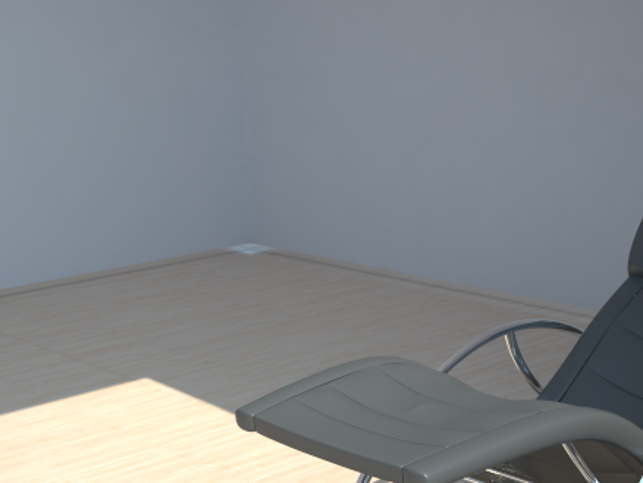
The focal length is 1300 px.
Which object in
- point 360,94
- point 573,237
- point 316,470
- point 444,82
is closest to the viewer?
point 316,470

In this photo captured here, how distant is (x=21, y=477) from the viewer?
183 inches

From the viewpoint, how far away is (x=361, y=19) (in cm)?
766

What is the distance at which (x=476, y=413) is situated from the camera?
122 inches

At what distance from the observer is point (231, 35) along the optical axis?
8366mm

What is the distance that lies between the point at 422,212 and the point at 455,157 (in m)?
0.42

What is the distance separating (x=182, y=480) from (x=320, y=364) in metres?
1.50

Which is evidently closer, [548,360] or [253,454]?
[253,454]

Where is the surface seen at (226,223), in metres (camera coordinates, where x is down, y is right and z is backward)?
(-0.12, -0.62, -8.54)

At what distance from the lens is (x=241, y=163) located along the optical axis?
856cm

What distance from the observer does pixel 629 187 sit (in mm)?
6519

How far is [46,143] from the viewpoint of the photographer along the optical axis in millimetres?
7504

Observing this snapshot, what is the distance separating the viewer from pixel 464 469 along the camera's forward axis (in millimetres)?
2807

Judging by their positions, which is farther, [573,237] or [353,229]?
[353,229]

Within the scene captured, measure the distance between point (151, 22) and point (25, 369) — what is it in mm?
2752

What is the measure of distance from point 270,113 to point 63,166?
1.46 m

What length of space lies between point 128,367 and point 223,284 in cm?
175

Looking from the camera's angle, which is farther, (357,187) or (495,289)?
(357,187)

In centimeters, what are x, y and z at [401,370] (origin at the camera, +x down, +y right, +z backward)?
(33, 21, -342)

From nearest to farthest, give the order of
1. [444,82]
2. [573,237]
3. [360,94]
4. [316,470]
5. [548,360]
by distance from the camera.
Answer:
1. [316,470]
2. [548,360]
3. [573,237]
4. [444,82]
5. [360,94]

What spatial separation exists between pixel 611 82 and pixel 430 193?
137cm

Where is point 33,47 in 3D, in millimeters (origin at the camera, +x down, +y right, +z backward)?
(-1112, -1658, -7359)

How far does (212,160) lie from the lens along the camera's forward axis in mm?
8384
